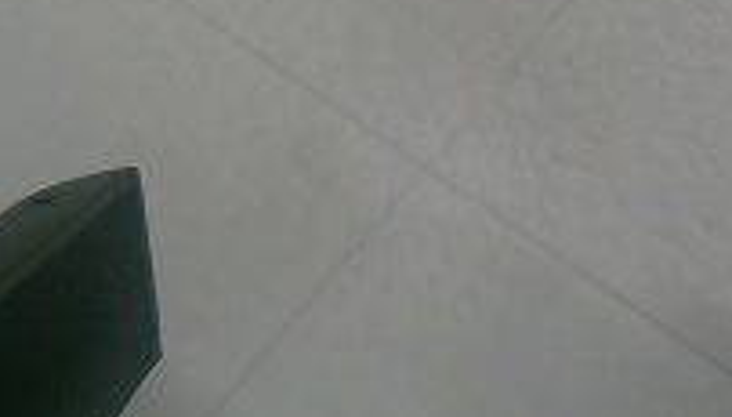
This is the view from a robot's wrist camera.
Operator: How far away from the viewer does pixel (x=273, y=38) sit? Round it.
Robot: about 17 cm
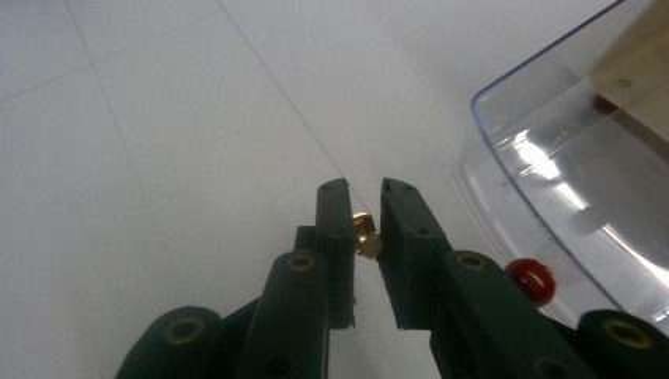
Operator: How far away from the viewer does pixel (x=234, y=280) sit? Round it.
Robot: about 15 cm
